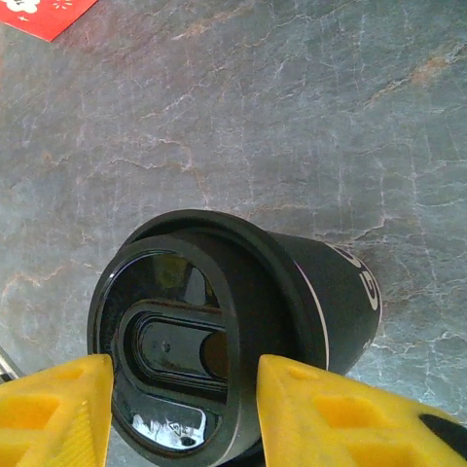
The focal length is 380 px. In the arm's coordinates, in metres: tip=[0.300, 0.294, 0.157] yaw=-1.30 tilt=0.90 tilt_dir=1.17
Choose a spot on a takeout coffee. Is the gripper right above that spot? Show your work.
Takeout coffee: at (308, 292)
Spot straight below the gripper: (228, 359)
Offset right in the image ≈ 0.014 m
Offset up in the image ≈ 0.018 m
Image right, in the arm's axes = (cos(yaw), sin(yaw)) = (cos(-1.30), sin(-1.30)) = (0.267, -0.964)
Image up, in the arm's axes = (-sin(yaw), cos(yaw)) = (0.964, 0.267)
Move = offset right × image right + offset up × image up = 0.014 × (0.267, -0.964) + 0.018 × (0.964, 0.267) = (0.021, -0.009) m
Target = tip + move = (0.300, 0.294) + (0.021, -0.009) = (0.321, 0.285) m
Distance to move = √(0.021² + (-0.009)²) = 0.023 m
Lined up (within 0.02 m)? 0.023 ≥ 0.02, so no
